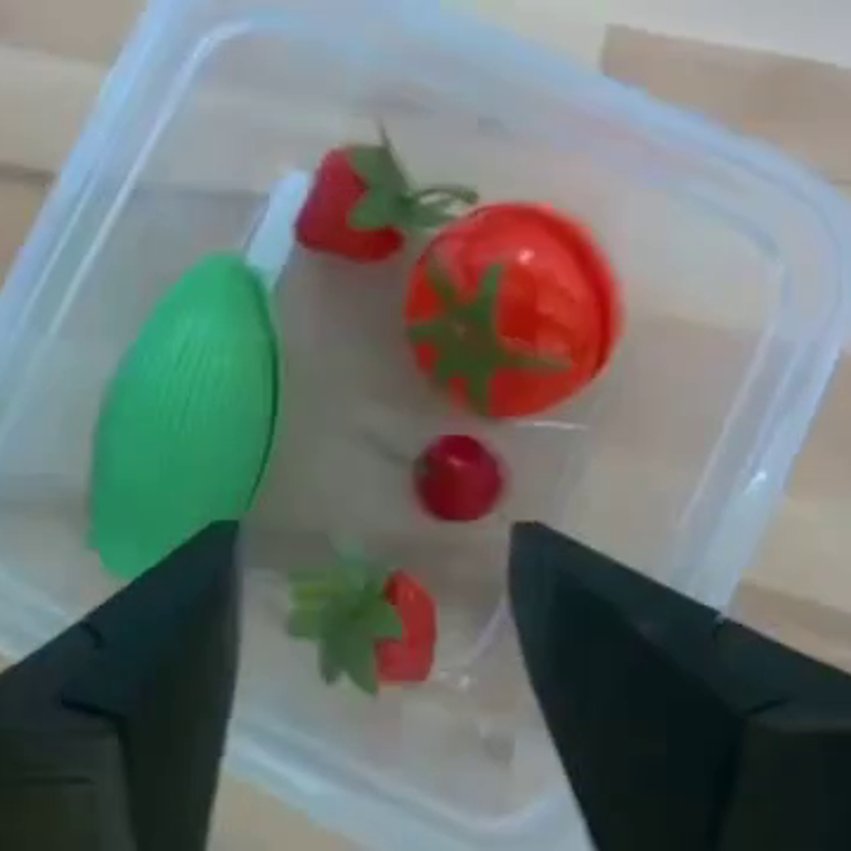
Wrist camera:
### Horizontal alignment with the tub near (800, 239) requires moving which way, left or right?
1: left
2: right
2

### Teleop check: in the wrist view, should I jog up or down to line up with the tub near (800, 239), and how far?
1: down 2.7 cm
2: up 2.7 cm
2

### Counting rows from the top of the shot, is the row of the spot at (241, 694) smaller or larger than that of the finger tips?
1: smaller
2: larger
2

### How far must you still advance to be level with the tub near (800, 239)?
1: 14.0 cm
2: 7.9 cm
1

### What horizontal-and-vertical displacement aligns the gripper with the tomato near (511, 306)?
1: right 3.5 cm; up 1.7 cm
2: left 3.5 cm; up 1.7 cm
1

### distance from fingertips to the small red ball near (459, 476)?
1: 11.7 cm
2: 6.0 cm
1

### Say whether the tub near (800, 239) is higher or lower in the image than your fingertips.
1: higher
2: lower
1

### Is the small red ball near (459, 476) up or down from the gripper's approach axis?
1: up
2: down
2

